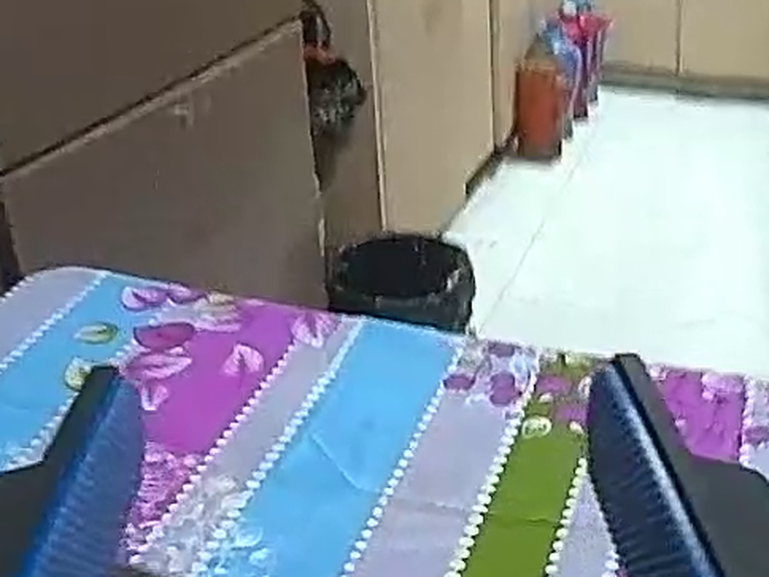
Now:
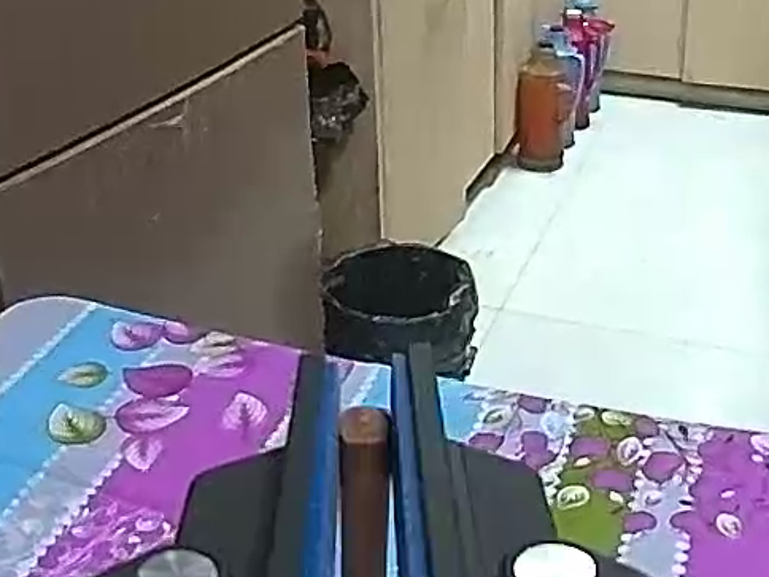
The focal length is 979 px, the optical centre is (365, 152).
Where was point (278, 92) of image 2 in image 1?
[278, 86]
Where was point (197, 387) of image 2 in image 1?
[200, 340]
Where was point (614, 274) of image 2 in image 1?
[611, 260]
